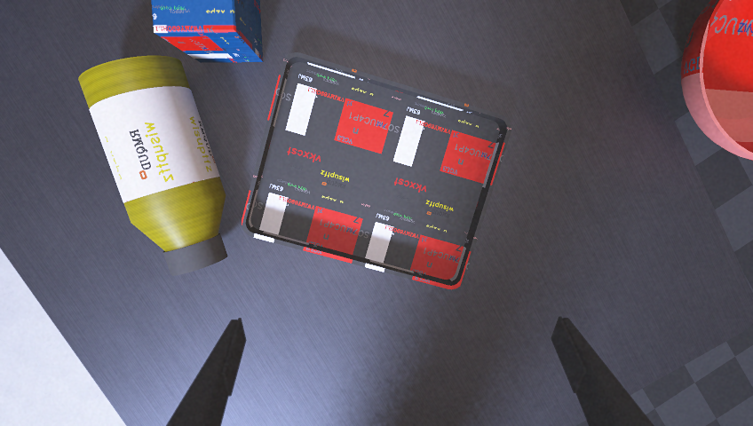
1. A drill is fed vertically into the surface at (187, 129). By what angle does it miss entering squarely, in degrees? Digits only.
61
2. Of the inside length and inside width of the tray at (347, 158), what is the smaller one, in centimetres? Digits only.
9.9
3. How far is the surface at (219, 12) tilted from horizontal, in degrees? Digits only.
0
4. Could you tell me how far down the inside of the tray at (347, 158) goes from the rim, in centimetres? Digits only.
1.3
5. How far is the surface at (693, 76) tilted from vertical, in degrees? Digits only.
6
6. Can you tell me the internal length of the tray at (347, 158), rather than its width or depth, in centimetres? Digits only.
12.7
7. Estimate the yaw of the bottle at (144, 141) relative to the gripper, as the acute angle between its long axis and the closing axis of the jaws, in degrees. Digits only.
74
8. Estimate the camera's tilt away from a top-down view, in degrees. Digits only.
8
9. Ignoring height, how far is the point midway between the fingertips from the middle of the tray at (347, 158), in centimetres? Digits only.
4.4
